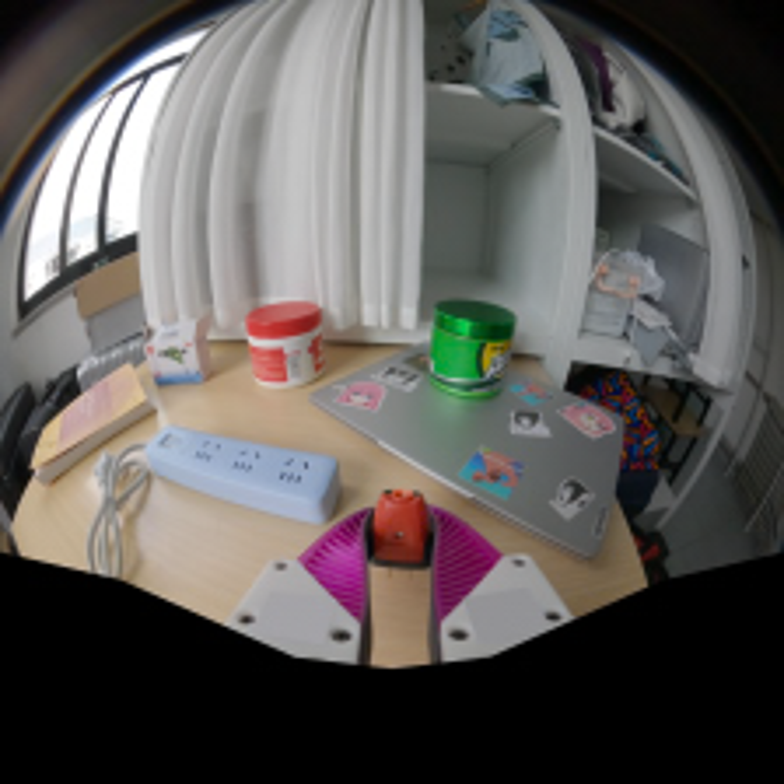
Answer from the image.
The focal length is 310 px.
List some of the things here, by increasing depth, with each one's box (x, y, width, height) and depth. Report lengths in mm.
blue power strip: [147, 427, 193, 98], 198 mm
silver laptop: [312, 343, 311, 213], 239 mm
green jar: [430, 301, 84, 98], 292 mm
white jar red lid: [245, 301, 77, 39], 325 mm
cardboard box: [144, 318, 66, 67], 348 mm
colorful patterned bag: [578, 371, 84, 101], 523 mm

